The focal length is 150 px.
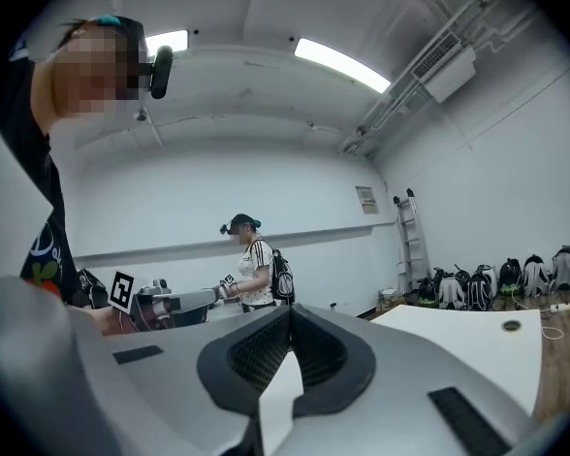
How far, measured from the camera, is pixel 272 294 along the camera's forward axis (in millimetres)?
1059

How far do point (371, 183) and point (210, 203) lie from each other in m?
2.839

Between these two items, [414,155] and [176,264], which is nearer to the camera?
[176,264]

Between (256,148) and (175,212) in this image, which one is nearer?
(175,212)

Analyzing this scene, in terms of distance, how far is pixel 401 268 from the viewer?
2225 millimetres

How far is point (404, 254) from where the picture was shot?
222.9 centimetres

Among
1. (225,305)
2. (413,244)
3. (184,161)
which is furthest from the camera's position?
(413,244)

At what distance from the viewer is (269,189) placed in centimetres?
200.3

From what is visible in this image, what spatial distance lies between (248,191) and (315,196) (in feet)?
3.203

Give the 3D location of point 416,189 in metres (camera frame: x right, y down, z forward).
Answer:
(2.326, -0.702, 2.028)

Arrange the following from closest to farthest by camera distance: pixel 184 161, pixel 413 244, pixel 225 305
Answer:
1. pixel 225 305
2. pixel 184 161
3. pixel 413 244

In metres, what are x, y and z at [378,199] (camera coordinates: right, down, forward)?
(1.805, -0.566, 2.518)

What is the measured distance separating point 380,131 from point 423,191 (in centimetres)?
143.6

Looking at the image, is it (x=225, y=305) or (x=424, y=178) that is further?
(x=424, y=178)

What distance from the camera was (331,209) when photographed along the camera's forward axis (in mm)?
2162

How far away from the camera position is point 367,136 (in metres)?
2.247

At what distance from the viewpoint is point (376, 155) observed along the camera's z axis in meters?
2.731

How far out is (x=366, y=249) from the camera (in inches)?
87.16

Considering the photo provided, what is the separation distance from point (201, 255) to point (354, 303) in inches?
87.87

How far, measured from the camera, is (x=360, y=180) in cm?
251.5

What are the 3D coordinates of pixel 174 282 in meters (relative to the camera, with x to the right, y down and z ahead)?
(-1.353, 0.653, 1.487)

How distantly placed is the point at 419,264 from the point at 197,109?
4345 millimetres

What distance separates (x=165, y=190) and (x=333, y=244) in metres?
2.503
